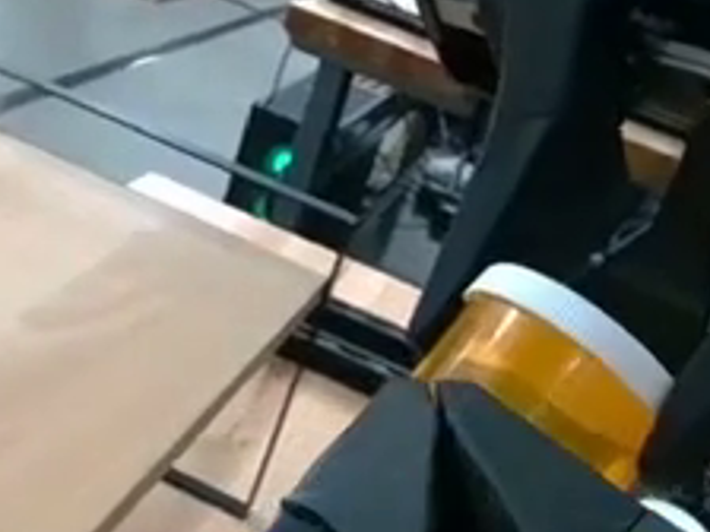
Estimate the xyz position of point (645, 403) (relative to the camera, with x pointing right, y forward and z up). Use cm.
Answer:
(4.8, 16.9, -2.3)

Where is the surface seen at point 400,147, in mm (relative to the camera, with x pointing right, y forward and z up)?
(119, 2672, 309)

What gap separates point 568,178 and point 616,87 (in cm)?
2.5

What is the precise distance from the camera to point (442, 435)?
9.0cm

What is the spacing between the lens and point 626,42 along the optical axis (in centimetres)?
22.4

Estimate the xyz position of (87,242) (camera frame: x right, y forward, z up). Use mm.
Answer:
(-117, 450, 10)

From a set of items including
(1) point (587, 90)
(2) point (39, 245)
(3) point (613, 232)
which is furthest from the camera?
(2) point (39, 245)

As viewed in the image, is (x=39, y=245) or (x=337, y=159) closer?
(x=39, y=245)

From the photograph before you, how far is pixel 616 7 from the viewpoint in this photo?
217mm

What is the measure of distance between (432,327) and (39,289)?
0.253 meters

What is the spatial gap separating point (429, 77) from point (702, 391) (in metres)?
1.517

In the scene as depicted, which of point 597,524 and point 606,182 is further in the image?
point 606,182

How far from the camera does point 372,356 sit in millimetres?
709

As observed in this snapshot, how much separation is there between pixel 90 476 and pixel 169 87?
3466 millimetres

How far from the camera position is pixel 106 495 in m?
0.314

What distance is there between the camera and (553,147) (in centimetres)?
20.7

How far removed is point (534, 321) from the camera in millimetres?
171

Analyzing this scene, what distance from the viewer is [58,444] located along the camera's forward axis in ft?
1.074

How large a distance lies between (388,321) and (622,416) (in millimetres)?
596

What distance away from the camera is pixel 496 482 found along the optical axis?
0.079 meters

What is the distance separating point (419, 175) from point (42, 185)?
228.6 cm

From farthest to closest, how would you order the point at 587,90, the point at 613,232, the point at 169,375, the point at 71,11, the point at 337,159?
1. the point at 71,11
2. the point at 337,159
3. the point at 169,375
4. the point at 613,232
5. the point at 587,90

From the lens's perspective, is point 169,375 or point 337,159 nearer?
point 169,375
